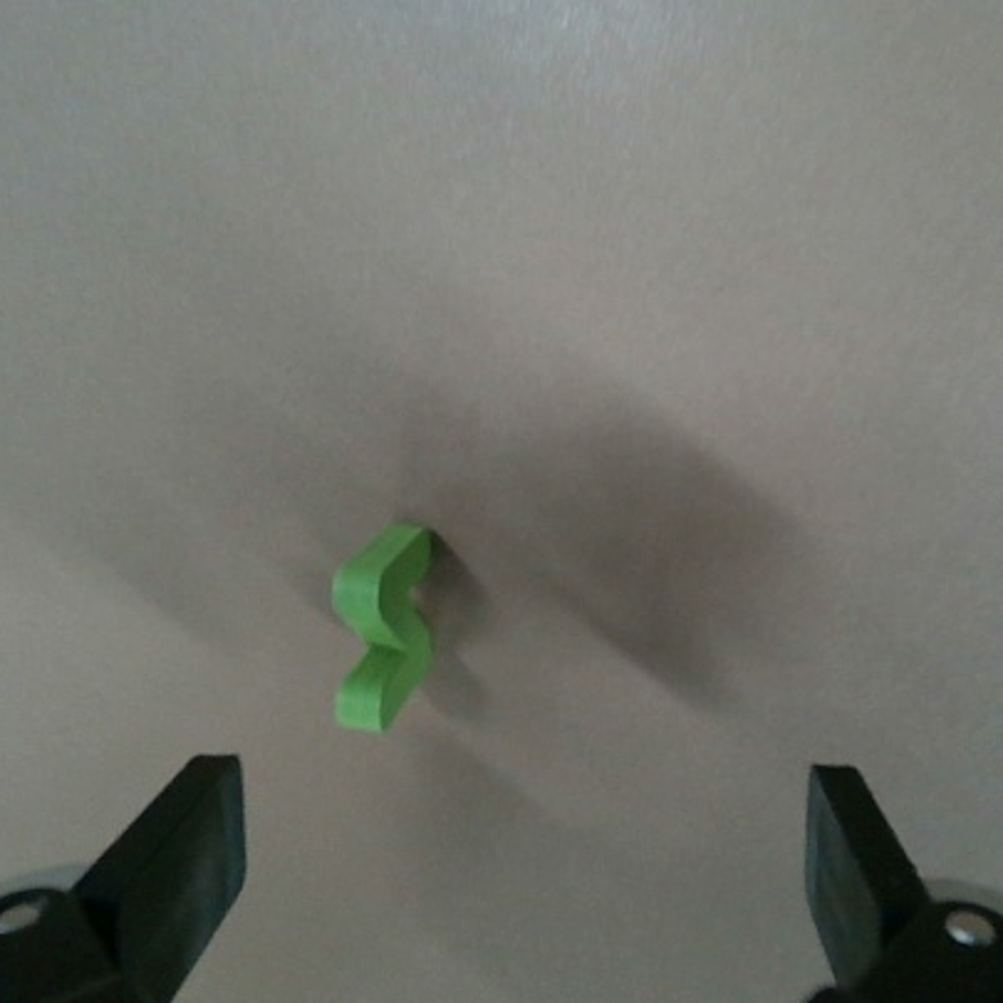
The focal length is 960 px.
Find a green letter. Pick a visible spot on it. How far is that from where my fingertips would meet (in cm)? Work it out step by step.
Where the fingertips would meet: pixel (527, 809), depth ≈ 16.4 cm
Green letter: pixel (385, 625), depth ≈ 16.7 cm
Ahead = object depth − fingertip depth = 16.7 − 16.4 = 0.3 cm
Right of the fingertips ≈ -2.5 cm
Down from the fingertips ≈ -3.1 cm
Straight-line distance = √(ahead² + right² + down²) = √(0.3² + (-2.5)² + (-3.1)²) = 4.0 cm
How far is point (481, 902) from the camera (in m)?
0.20
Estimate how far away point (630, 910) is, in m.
0.20
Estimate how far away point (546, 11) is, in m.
0.17
